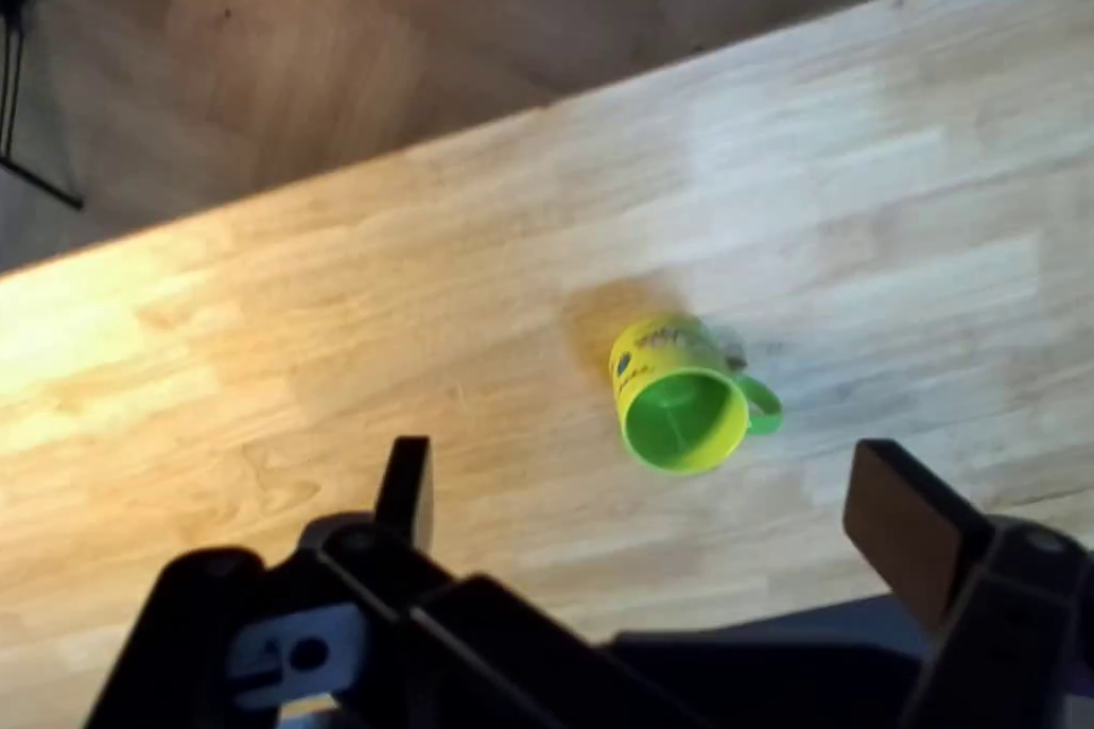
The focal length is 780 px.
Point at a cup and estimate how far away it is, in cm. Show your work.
Location: (690, 403)
Edge pixels: (617, 338), (732, 451)
Apparent size = √((732 − 617)² + (451 − 338)²) = 161 px
Real size ≈ 11.7 cm
Distance from the camera = focal length × real size / apparent size = 780 × 11.7 / 161 = 56.7 cm
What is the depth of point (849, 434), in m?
0.641
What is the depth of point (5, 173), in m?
1.330
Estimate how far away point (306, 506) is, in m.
0.686
